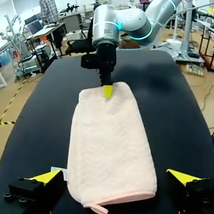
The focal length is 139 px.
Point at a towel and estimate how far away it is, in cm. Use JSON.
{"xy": [110, 147], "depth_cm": 33.1}
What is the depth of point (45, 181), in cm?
8.1
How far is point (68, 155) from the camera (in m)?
0.335
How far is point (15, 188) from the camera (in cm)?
6.2
